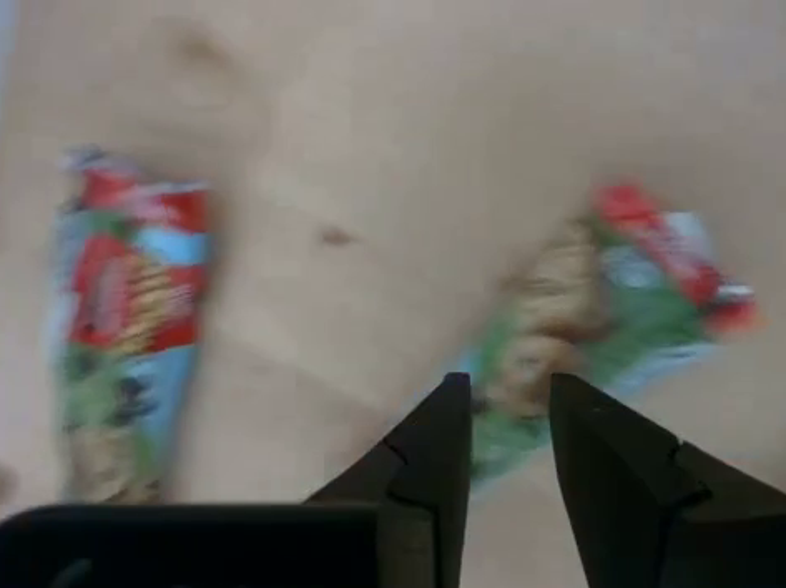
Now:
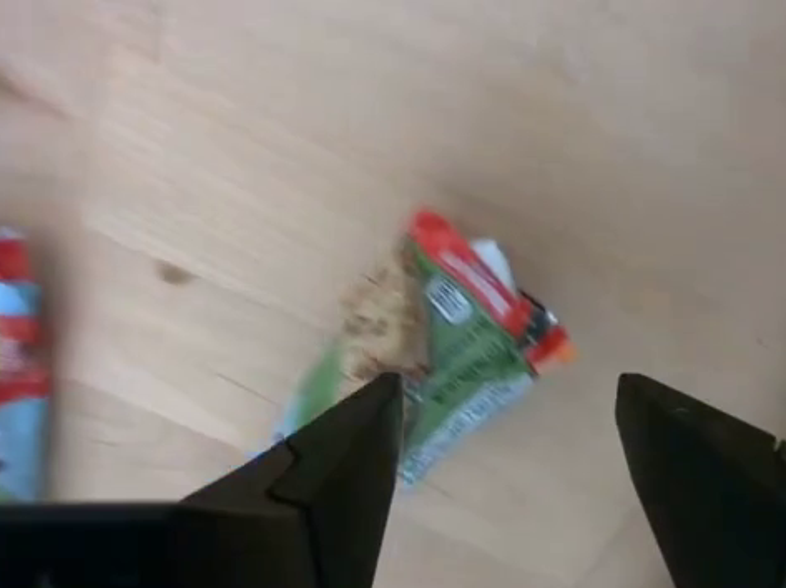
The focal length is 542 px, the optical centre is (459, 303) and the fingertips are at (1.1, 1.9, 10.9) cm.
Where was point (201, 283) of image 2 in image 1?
[360, 245]
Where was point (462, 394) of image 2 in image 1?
[636, 358]
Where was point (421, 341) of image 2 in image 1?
[596, 306]
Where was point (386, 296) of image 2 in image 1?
[563, 262]
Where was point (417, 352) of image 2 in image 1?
[592, 316]
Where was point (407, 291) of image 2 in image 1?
[585, 258]
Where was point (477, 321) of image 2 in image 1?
[659, 288]
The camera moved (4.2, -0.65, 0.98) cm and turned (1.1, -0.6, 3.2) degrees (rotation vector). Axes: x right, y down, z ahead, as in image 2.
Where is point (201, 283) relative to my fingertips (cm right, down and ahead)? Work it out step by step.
In image 1: (360, 245)
Lens distortion: small
Without the rotation = (360, 245) rotated by (-1.1, 0.6, -3.2) degrees = (363, 261)
Shift in x = 363 - 201 = 162 px
Pixels from centre = 363 - 459 = -96 px
Depth = (focal length * move right - pixels from centre * move ahead) / shift = (542 * 4.2 - (-96) * 0.98) / 162 = (2276.4 - (-94.08)) / 162 = 2370.48 / 162 = 14.6 cm
Right of the camera = (x - centre x) * depth / focal length = (201 - 459) * 14.6 / 542 = -6.9 cm
Down from the camera = (y - centre y) * depth / focal length = (283 - 303) * 14.6 / 542 = -0.5 cm
Offset = (right, down, depth) - fingertips = (-6.9, -0.5, 14.6) - (1.1, 1.9, 10.9) = (-8.0, -2.4, 3.7) cm
Between the fingers? no
